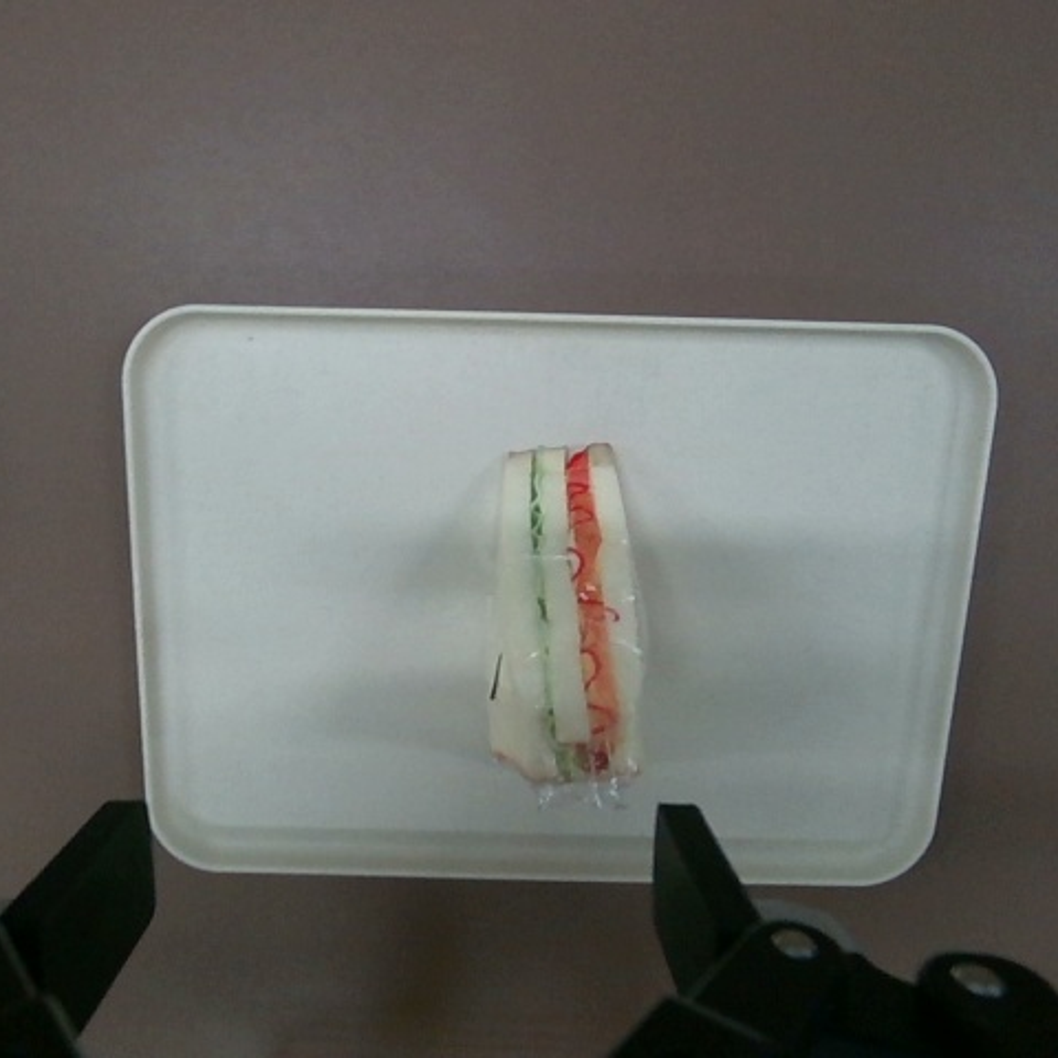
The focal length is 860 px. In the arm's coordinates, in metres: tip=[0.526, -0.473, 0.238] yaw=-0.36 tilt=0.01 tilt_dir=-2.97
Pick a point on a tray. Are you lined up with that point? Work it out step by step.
Tray: at (292, 441)
Spot straight below the gripper: (448, 568)
Gap right in the picture: about -0.069 m
Gap up in the picture: about 0.057 m
Picture right, in the arm's axes = (cos(yaw), sin(yaw)) = (cos(-0.36), sin(-0.36)) = (0.936, -0.352)
Picture up, in the arm's axes = (-sin(yaw), cos(yaw)) = (0.352, 0.936)
Move = gap right * picture right + gap up * picture up = -0.069 * (0.936, -0.352) + 0.057 * (0.352, 0.936) = (-0.045, 0.078) m
Goal = tip + move = (0.526, -0.473) + (-0.045, 0.078) = (0.481, -0.395) m
Distance to move = sqrt((-0.045)^2 + 0.078^2) = 0.090 m
Lined up (within 0.02 m)? 0.090 >= 0.02, so no
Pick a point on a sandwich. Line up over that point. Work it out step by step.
Sandwich: at (565, 616)
Spot straight below the gripper: (448, 568)
Gap right in the picture: about 0.047 m
Gap up in the picture: about -0.006 m
Picture right, in the arm's axes = (cos(yaw), sin(yaw)) = (cos(-0.36), sin(-0.36)) = (0.936, -0.352)
Picture up, in the arm's axes = (-sin(yaw), cos(yaw)) = (0.352, 0.936)
Move = gap right * picture right + gap up * picture up = 0.047 * (0.936, -0.352) + (-0.006) * (0.352, 0.936) = (0.042, -0.022) m
Goal = tip + move = (0.526, -0.473) + (0.042, -0.022) = (0.568, -0.495) m
Distance to move = sqrt(0.042^2 + (-0.022)^2) = 0.047 m
Lined up before moving (within 0.02 m)? 0.047 >= 0.02, so no
